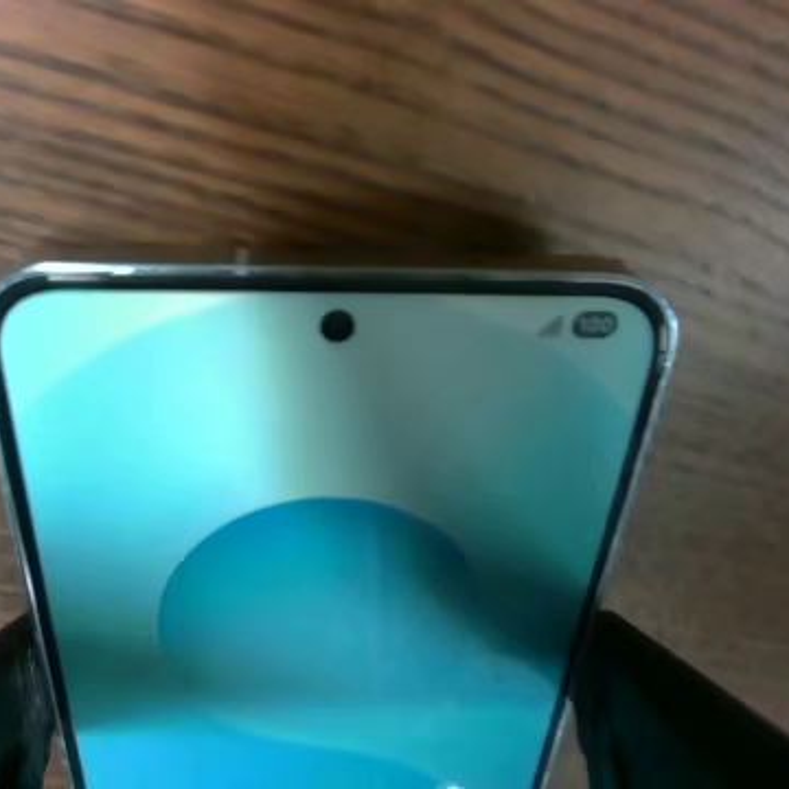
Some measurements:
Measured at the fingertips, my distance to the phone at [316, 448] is 3.5 centimetres.
